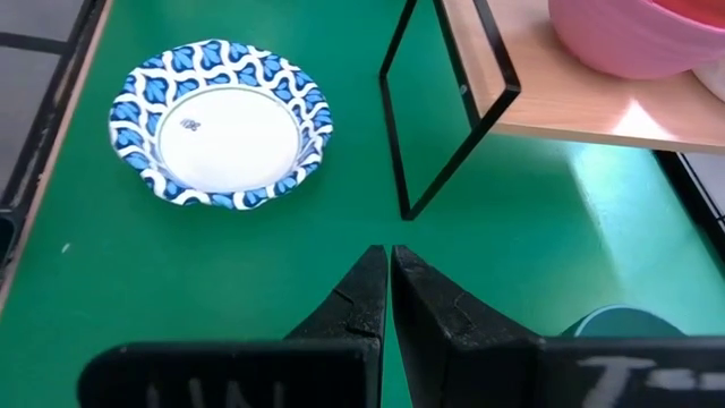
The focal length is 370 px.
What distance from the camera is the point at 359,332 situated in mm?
60

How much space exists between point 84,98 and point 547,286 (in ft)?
1.592

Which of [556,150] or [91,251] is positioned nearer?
[91,251]

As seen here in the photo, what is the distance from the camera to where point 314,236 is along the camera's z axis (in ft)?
1.101

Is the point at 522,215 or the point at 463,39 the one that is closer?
the point at 463,39

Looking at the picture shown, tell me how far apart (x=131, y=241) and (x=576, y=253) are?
16.96 inches

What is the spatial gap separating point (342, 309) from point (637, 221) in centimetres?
50.6

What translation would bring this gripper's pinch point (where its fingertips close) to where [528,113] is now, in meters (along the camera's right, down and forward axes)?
(0.106, -0.079, 0.146)

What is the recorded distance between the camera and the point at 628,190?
467 mm

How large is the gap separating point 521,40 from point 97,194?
373mm

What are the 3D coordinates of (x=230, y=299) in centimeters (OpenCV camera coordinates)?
(-10.3, 7.8, 29.3)

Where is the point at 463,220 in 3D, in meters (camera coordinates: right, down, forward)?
(0.107, 0.020, 0.384)

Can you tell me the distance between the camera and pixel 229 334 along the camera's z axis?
28.1 centimetres

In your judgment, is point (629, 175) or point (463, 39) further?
point (629, 175)

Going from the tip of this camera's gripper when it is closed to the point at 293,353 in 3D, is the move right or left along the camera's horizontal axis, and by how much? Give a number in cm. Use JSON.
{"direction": "left", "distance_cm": 1.7}

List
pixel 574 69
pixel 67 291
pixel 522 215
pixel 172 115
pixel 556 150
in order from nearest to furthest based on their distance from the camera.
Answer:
pixel 67 291, pixel 574 69, pixel 172 115, pixel 522 215, pixel 556 150

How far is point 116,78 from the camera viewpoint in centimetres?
36.4

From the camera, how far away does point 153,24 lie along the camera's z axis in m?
0.408

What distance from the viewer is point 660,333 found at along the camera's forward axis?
0.295 meters

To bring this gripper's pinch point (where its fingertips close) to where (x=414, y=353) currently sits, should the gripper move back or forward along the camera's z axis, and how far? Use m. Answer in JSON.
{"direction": "back", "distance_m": 0.028}

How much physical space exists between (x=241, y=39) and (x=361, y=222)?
0.263m

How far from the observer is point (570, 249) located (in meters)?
0.398

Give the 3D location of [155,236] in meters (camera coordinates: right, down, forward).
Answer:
(-0.168, 0.029, 0.301)

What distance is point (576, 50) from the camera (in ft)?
0.932

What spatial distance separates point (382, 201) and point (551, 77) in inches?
7.10

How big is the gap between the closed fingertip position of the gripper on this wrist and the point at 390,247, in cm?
24.1

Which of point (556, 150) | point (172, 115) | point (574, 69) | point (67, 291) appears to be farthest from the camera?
point (556, 150)
